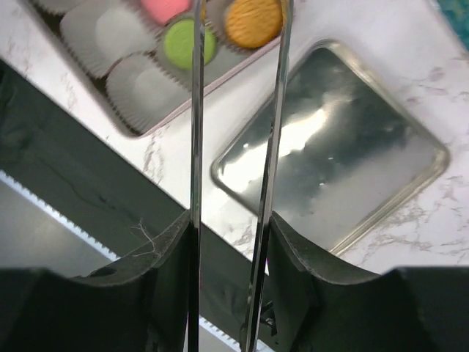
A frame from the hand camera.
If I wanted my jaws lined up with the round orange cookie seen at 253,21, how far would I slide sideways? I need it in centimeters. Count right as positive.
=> +2.0
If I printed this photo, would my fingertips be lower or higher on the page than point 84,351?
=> higher
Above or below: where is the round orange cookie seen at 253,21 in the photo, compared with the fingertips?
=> above
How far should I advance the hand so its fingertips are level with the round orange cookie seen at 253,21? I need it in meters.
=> 0.178
